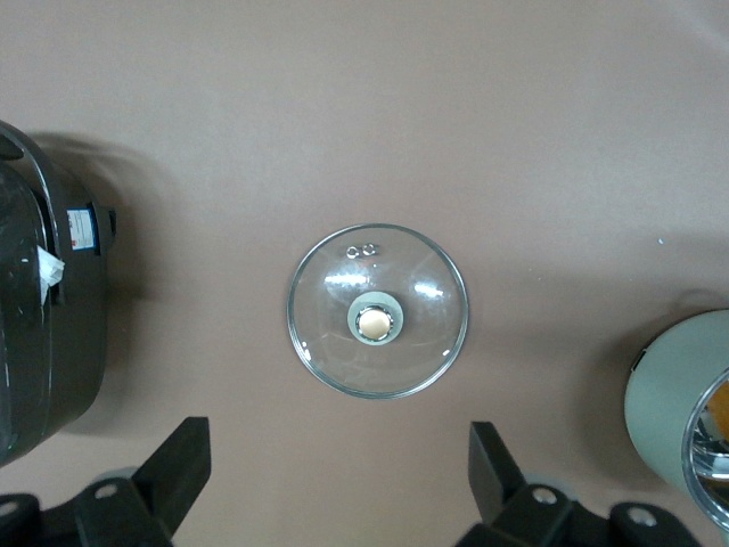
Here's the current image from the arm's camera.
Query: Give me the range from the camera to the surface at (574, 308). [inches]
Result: 23.1 inches
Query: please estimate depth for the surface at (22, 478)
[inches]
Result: 25.7 inches
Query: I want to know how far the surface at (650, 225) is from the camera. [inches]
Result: 22.3 inches
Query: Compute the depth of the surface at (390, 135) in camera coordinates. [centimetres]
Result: 55.9 centimetres
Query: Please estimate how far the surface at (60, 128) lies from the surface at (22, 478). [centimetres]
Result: 51.2 centimetres
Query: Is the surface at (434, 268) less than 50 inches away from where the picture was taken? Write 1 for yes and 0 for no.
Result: 1
